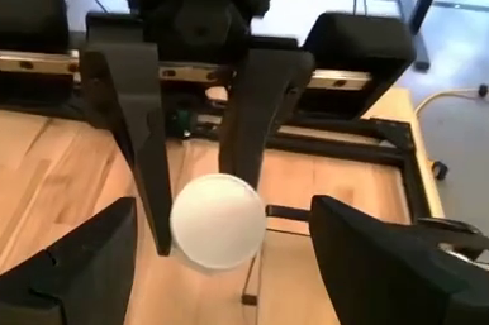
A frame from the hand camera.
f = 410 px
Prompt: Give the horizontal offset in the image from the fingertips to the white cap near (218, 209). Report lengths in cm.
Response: Left: 0.3 cm.

